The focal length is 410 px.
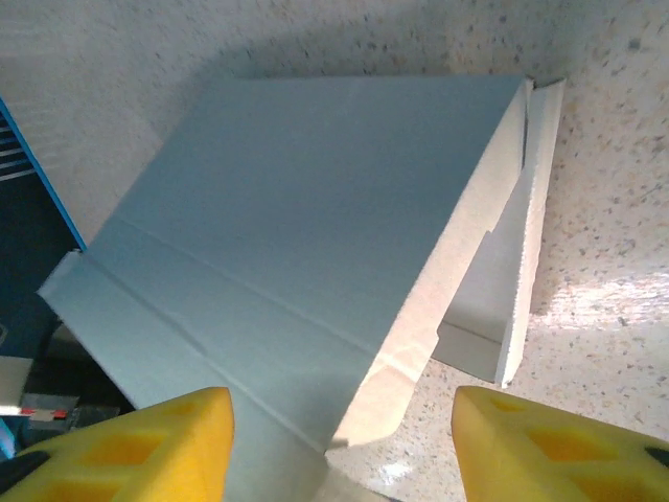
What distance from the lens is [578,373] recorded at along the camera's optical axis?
20.9cm

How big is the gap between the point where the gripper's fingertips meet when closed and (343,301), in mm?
37

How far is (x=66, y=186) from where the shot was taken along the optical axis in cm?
58.5

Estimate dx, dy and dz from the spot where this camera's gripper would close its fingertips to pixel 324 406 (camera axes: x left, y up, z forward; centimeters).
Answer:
(0.4, -0.6, 1.8)

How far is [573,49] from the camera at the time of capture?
0.509 feet

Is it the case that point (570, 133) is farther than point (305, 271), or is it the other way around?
point (570, 133)

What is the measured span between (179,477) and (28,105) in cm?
66.1

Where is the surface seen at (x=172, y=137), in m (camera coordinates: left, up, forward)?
(0.093, 0.067, 0.233)

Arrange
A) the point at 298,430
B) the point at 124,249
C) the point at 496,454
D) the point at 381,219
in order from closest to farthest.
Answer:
the point at 496,454
the point at 298,430
the point at 381,219
the point at 124,249

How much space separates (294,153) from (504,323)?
14.6 cm

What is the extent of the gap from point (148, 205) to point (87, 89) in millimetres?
300

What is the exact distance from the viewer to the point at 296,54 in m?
0.237

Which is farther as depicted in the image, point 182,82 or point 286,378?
point 182,82

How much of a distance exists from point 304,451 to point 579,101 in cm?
16.3

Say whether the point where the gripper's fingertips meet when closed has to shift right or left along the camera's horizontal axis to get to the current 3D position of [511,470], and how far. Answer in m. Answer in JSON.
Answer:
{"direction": "right", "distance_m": 0.026}

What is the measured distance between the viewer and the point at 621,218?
0.168 metres

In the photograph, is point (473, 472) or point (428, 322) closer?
point (473, 472)

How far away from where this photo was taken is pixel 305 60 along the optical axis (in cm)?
23.5

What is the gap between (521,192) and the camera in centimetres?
15.9

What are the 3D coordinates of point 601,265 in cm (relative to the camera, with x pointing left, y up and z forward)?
(-11.8, -0.4, 18.1)

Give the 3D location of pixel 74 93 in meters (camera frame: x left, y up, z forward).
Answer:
(0.285, 0.176, 0.441)

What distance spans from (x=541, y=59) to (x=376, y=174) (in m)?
0.088

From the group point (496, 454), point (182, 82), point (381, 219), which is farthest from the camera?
point (182, 82)

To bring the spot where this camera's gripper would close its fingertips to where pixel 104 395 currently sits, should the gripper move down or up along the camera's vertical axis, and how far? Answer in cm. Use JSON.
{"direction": "down", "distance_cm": 3.9}

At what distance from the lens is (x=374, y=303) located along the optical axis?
0.118m

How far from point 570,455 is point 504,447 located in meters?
0.015

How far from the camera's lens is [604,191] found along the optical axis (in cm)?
16.8
